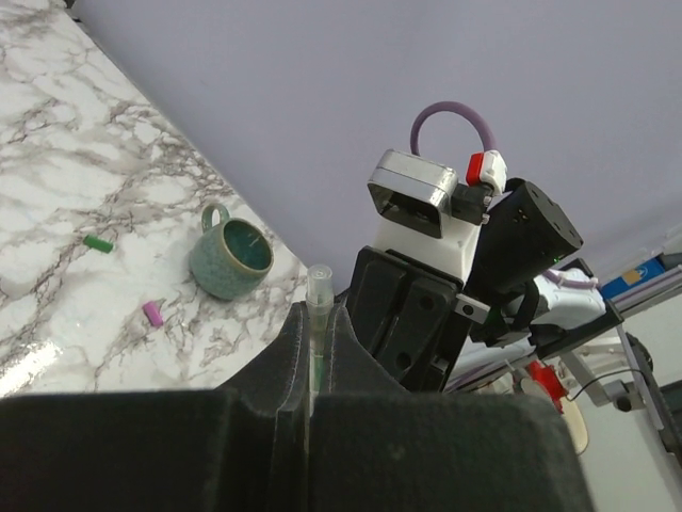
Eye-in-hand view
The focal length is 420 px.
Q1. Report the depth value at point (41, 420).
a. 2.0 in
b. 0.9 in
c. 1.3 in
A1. c

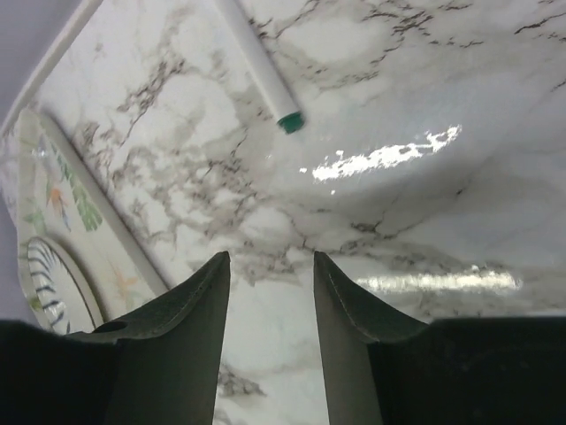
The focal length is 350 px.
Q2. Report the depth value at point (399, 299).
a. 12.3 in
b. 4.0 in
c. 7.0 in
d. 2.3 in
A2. c

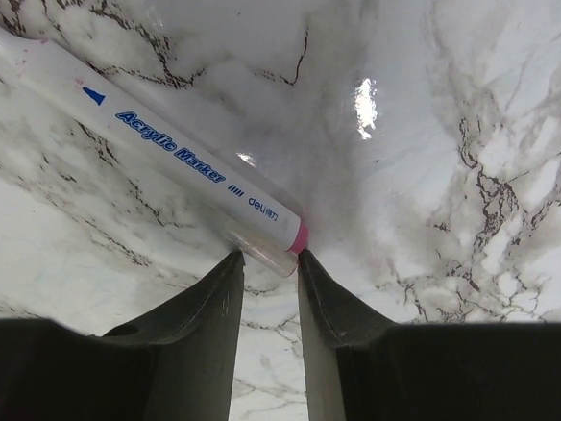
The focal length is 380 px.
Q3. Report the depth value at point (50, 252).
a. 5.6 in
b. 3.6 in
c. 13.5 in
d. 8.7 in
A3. a

